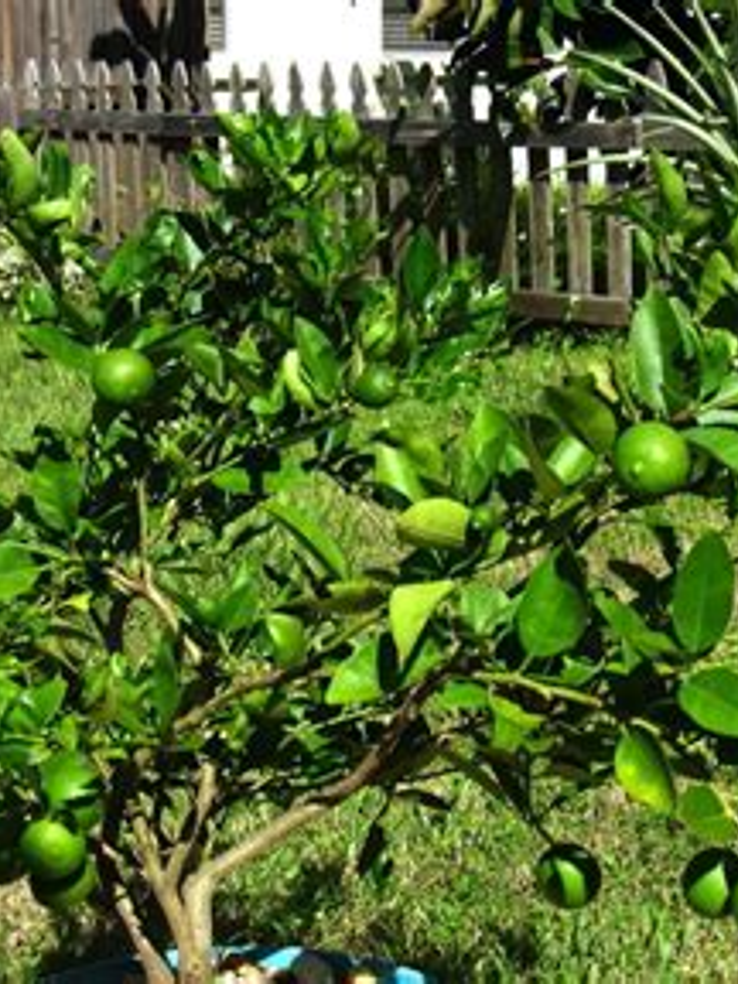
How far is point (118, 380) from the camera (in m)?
1.659
